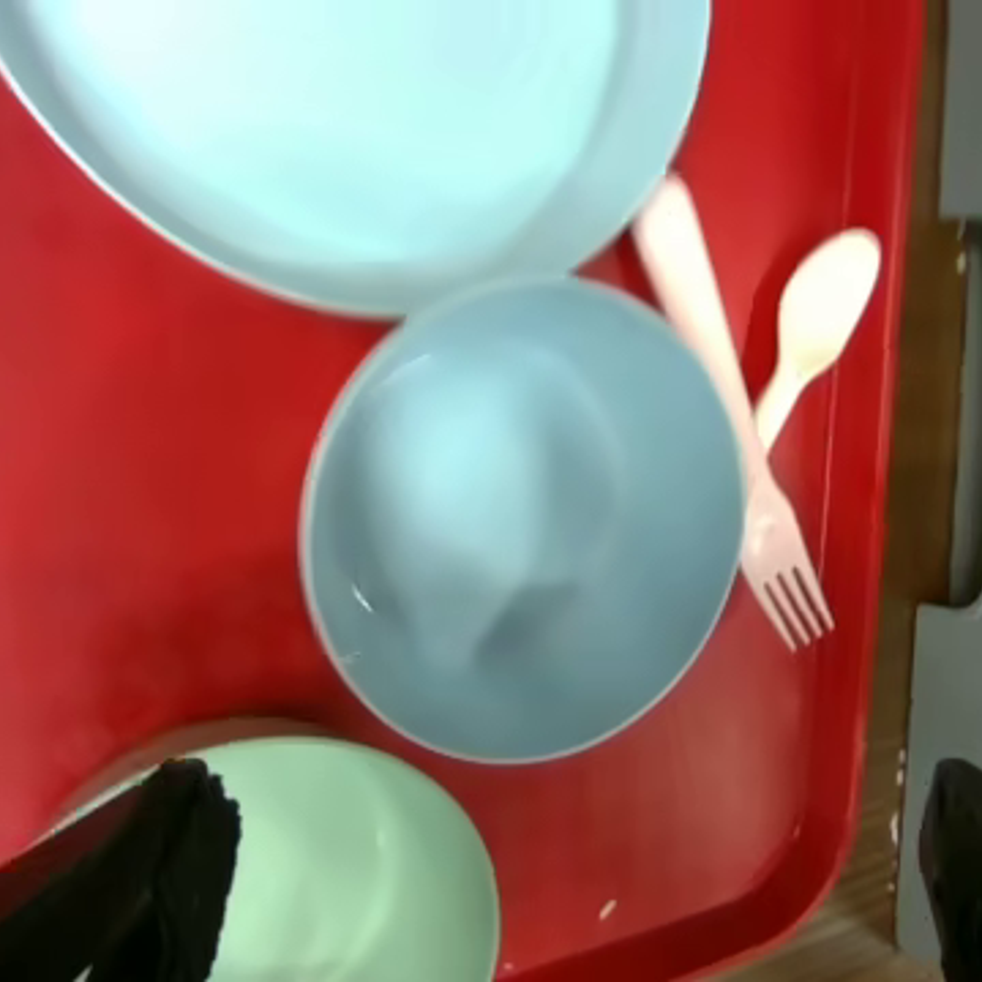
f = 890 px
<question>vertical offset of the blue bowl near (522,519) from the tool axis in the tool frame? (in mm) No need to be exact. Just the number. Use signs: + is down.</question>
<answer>50</answer>
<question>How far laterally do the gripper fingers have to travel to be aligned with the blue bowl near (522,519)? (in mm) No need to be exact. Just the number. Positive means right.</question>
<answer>-17</answer>
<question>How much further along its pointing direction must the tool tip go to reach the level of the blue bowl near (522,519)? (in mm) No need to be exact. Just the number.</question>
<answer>161</answer>
